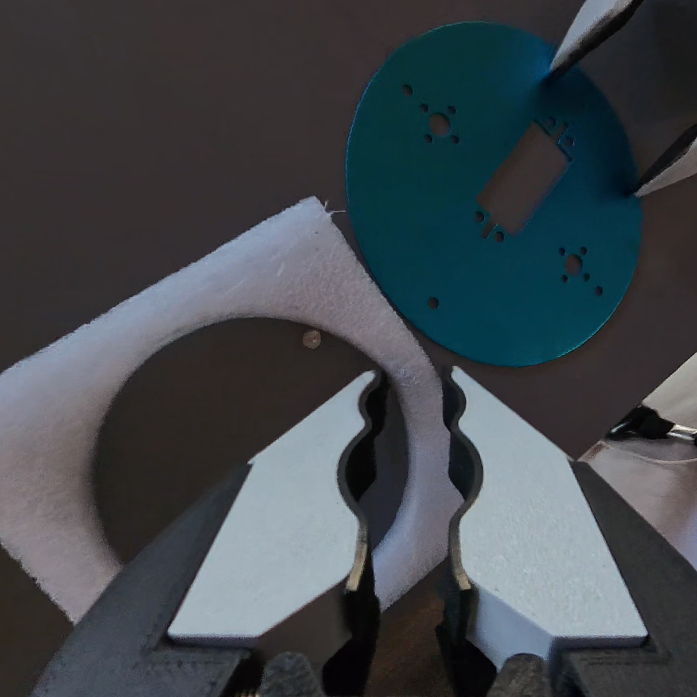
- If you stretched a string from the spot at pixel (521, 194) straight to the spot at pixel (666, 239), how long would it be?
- Close to 0.071m.
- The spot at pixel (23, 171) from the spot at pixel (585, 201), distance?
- Estimated: 0.180m.
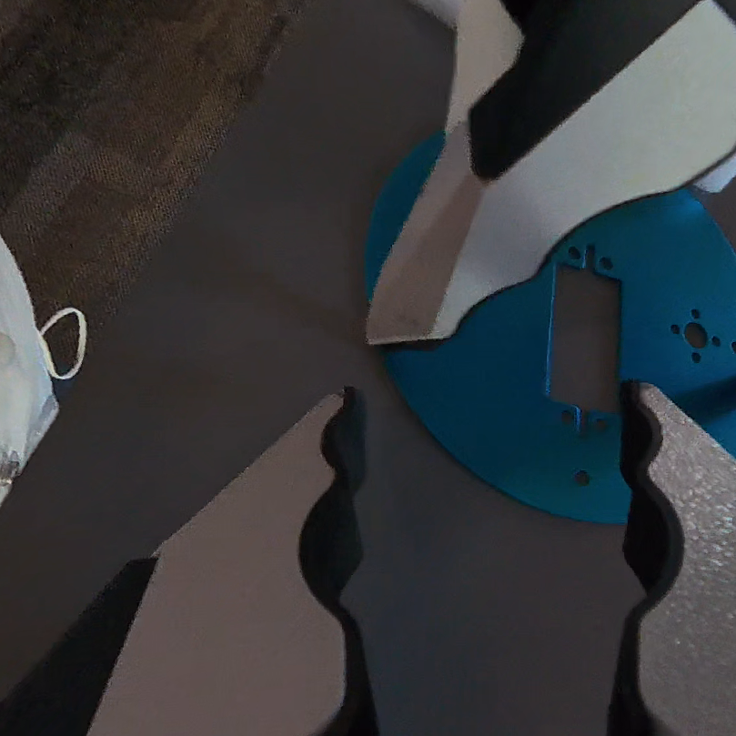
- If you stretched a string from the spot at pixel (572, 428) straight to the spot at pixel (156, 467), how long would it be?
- Close to 0.097m.
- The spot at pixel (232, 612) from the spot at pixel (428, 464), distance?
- Estimated: 0.089m.
